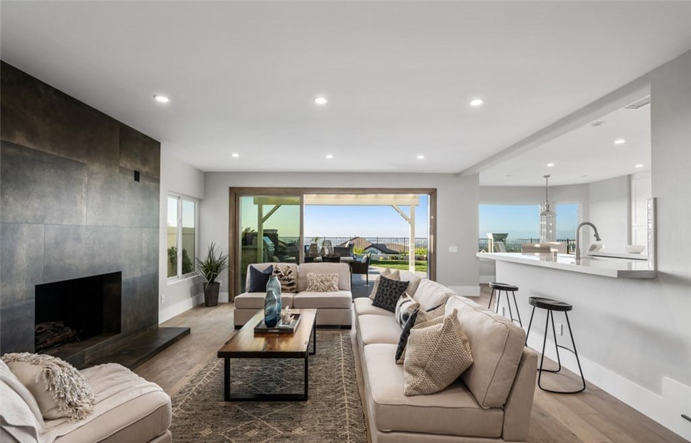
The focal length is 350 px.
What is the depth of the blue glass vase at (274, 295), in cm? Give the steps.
Edges: (276, 275), (275, 314)
True span ≈ 37.9 cm
Span in the image = √((276 - 275)² + (314 - 275)²) = 39 px
Depth = focal length · true span / span in the image = 350 · 37.9 / 39 = 340.1 cm
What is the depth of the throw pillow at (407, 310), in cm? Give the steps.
Edges: (413, 298), (395, 319)
True span ≈ 25.4 cm
Span in the image = √((413 - 395)² + (319 - 298)²) = 28 px
Depth = focal length · true span / span in the image = 350 · 25.4 / 28 = 317.5 cm
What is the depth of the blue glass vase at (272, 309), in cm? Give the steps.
Edges: (273, 290), (272, 327)
True span ≈ 35.4 cm
Span in the image = √((273 - 272)² + (327 - 290)²) = 37 px
Depth = focal length · true span / span in the image = 350 · 35.4 / 37 = 334.9 cm
